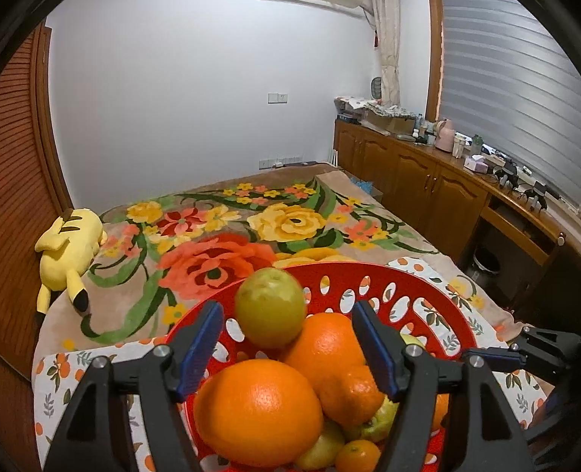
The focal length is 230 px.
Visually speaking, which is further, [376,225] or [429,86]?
[429,86]

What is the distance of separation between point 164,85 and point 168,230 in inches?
49.41

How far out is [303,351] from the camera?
0.552ft

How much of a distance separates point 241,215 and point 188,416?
927mm

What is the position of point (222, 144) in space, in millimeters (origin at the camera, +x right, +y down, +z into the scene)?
(-568, -770, 1783)

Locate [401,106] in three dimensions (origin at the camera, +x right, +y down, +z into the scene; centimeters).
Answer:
(100.6, -118.4, 170.1)

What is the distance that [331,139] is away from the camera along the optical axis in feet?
7.10

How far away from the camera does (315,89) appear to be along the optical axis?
179.5 cm

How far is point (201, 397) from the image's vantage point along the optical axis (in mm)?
110

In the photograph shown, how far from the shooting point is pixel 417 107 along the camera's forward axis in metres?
1.55

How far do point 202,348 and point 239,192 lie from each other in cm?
113.5

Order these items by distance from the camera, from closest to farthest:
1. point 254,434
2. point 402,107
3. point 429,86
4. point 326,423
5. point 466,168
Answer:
point 254,434
point 326,423
point 466,168
point 429,86
point 402,107

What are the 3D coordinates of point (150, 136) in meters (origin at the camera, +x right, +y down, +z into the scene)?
(-1.098, -0.794, 1.468)

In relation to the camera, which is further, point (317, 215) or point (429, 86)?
point (429, 86)

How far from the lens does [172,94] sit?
1359mm

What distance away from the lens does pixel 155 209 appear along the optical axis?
1.01 meters

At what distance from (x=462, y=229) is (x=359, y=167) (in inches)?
42.16

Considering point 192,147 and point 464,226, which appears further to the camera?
point 192,147

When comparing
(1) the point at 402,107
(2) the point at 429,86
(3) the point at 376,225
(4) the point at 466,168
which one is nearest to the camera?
(3) the point at 376,225

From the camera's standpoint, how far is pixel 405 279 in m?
0.20

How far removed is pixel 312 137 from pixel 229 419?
226.3 cm

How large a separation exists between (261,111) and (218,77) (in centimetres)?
47.9

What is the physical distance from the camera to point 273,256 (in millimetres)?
789
